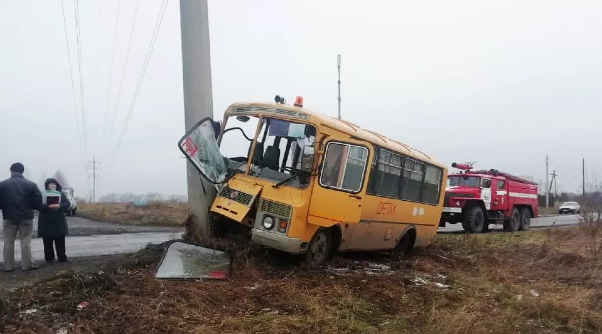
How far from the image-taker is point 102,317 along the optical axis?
5.02 m

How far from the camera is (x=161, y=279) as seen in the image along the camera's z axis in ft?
22.1

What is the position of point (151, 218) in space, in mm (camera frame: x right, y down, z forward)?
(-7849, 2698, 26156)

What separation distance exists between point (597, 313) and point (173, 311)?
539 centimetres

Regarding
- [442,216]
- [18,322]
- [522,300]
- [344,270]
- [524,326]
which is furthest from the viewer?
[442,216]

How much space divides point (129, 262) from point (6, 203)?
228cm

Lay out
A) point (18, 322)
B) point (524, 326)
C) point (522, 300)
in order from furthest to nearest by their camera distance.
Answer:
point (522, 300), point (524, 326), point (18, 322)

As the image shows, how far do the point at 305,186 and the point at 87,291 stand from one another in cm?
343

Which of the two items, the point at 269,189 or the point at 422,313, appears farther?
the point at 269,189

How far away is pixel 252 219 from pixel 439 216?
6846 millimetres

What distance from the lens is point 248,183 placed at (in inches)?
317

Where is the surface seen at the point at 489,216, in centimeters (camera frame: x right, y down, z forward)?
(762, 199, 2012)

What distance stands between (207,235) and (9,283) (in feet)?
9.89

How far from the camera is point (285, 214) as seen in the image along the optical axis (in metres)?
7.55

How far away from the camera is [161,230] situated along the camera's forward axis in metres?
20.5

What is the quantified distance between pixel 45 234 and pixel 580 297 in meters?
8.71

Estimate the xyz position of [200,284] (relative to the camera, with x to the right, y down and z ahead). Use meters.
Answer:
(-1.31, 1.54, 6.50)

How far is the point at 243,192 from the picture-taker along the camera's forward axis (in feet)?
26.2

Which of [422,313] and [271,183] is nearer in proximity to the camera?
[422,313]

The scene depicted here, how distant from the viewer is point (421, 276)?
8.64 meters

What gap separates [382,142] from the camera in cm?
988

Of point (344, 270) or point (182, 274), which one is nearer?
point (182, 274)

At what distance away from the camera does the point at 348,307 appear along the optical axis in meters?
6.17
